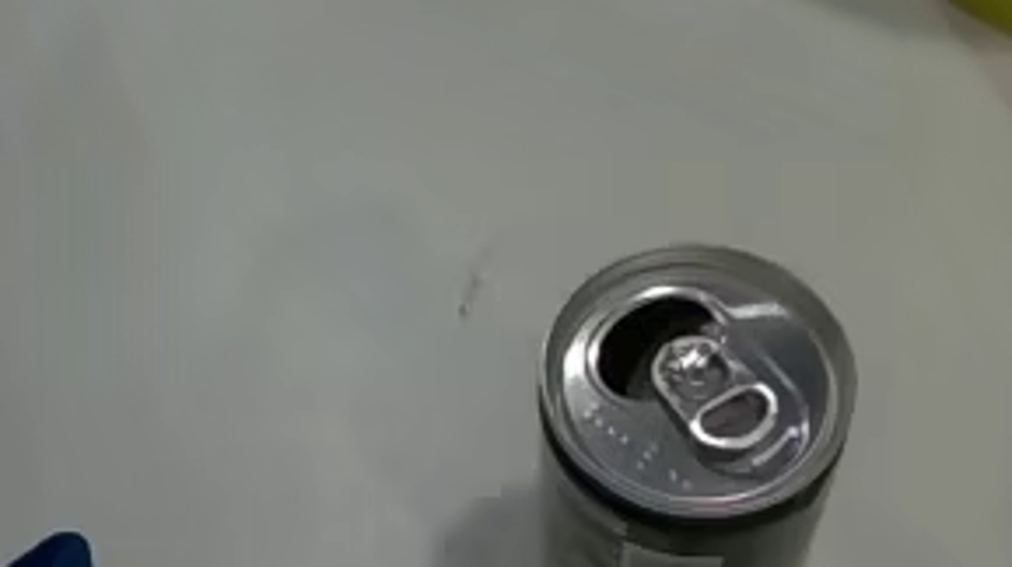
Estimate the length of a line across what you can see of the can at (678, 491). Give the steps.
Real size ≈ 4.7 cm
Endpoints: (544, 491), (824, 491)
Apparent size = 824 - 544 = 280 px
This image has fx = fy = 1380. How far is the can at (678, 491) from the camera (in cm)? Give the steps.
Distance = focal length · real size / apparent size = 1380 · 4.7 / 280 = 23.2 cm
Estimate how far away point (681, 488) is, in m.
0.217
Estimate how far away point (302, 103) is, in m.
0.402
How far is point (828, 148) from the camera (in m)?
0.400
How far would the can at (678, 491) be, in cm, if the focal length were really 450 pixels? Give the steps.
Distance = focal length · real size / apparent size = 450 · 4.7 / 280 = 7.6 cm
